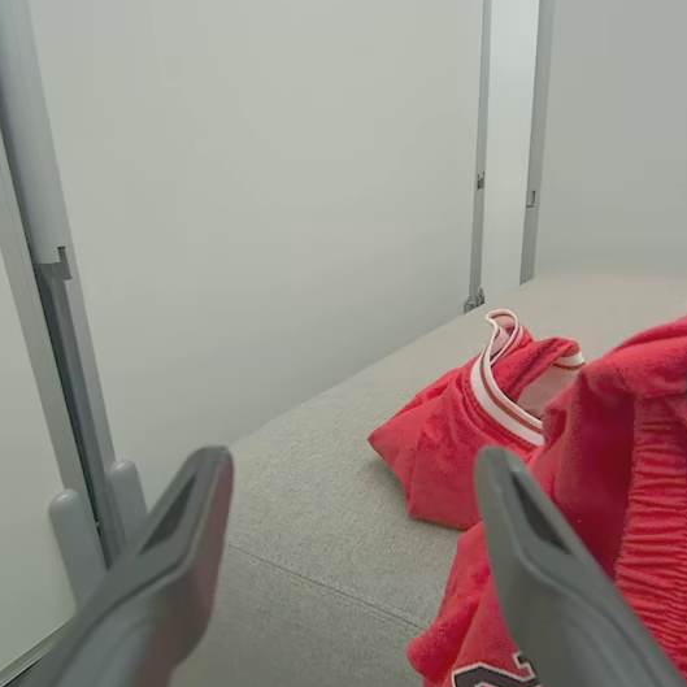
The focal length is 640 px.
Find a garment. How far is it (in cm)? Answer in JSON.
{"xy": [474, 412], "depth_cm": 39.1}
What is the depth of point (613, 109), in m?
1.172
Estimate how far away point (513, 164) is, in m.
1.350
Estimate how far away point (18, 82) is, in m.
0.574
